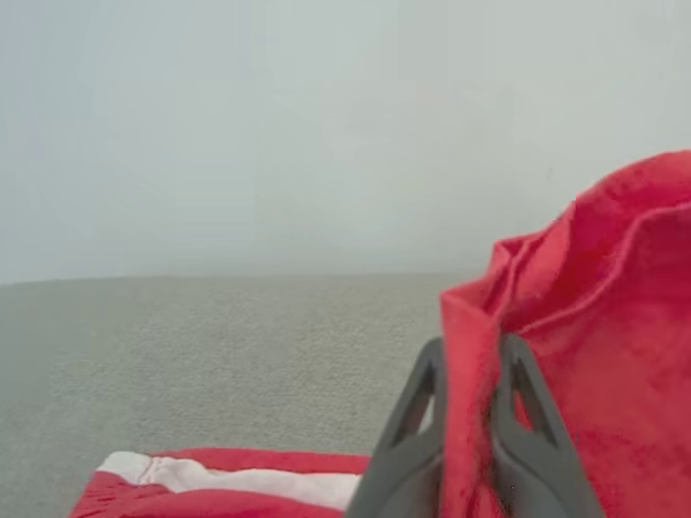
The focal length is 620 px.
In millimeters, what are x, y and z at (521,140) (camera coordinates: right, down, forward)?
(136, -94, 474)

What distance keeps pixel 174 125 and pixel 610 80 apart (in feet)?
1.310

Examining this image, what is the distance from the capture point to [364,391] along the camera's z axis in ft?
0.963

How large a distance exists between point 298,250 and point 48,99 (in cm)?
28.3

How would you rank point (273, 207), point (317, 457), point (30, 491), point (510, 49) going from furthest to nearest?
point (273, 207), point (510, 49), point (30, 491), point (317, 457)

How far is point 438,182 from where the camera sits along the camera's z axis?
52.8 cm

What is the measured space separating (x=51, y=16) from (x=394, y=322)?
0.470 meters

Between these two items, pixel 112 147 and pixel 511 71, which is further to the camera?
pixel 112 147

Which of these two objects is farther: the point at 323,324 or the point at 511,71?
the point at 511,71

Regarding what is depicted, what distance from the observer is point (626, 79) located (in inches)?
16.28

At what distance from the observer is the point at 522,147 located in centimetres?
47.7

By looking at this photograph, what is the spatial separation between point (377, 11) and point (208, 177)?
0.250m

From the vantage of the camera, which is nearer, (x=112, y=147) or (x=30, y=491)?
(x=30, y=491)

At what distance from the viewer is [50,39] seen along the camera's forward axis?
0.641m

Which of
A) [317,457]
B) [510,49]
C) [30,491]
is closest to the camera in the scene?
[317,457]

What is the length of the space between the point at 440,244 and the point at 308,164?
13.8 cm

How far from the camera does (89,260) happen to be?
0.801 m

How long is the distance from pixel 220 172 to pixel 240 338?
293 millimetres

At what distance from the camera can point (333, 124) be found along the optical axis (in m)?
0.547

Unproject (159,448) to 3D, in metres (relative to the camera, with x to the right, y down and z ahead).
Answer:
(-0.083, 0.087, 0.303)

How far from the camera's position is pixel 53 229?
2.618ft

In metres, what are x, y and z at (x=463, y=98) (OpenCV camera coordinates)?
(0.091, -0.125, 0.479)

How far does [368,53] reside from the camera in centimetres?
49.8
